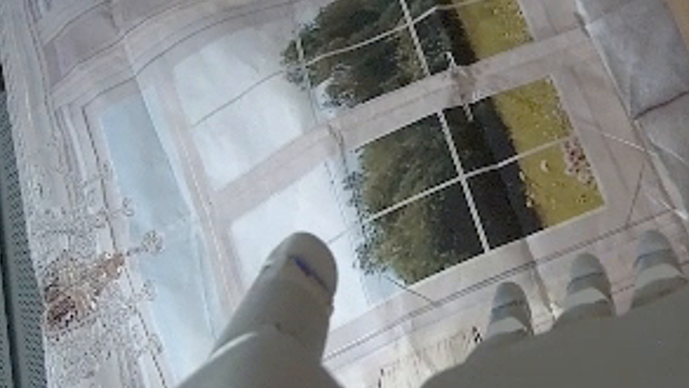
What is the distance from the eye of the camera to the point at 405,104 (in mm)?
561

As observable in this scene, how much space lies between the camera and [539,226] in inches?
18.80

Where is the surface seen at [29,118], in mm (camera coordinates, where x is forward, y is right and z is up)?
(838, -393, 92)

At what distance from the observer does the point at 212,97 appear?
26.80 inches

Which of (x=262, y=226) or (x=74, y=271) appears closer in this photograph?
(x=262, y=226)

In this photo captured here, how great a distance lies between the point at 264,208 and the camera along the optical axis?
634 millimetres

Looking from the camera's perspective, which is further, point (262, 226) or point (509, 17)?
point (262, 226)

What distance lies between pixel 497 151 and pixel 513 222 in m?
0.071

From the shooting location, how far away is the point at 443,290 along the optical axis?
493mm

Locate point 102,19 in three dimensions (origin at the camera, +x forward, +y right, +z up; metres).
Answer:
(0.790, -0.293, 0.207)

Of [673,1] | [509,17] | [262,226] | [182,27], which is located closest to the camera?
[673,1]

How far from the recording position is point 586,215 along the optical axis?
18.44 inches

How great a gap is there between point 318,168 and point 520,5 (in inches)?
11.02

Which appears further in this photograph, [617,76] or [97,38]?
[97,38]

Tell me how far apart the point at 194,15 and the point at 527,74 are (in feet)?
1.378

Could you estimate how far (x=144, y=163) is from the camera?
2.397 feet

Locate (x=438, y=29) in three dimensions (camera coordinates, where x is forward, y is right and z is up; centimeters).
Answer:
(58.3, 10.7, 17.1)

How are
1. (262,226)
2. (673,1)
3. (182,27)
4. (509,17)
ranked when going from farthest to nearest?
1. (182,27)
2. (262,226)
3. (509,17)
4. (673,1)

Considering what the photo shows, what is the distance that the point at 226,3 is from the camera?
2.328ft

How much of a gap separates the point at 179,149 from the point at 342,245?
255mm

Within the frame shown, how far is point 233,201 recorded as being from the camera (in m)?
0.660

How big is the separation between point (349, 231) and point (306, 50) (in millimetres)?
210

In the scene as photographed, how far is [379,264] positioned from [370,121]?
142 mm
